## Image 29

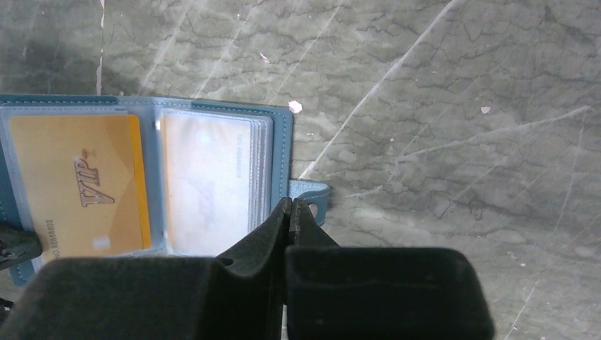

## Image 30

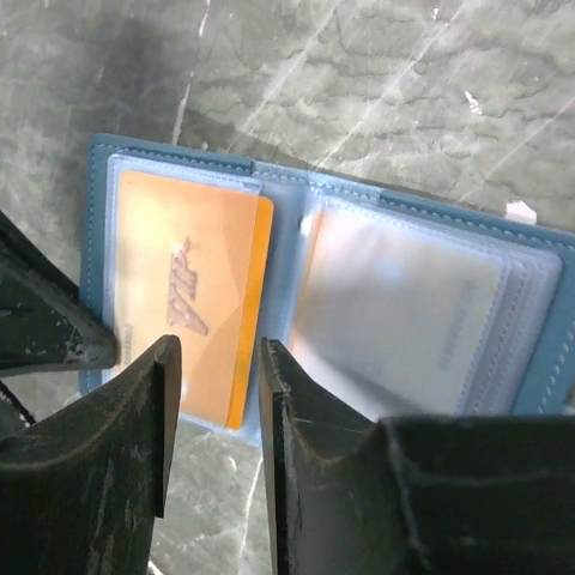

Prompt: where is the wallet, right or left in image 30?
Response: Right

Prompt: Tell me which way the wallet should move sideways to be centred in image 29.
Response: Right

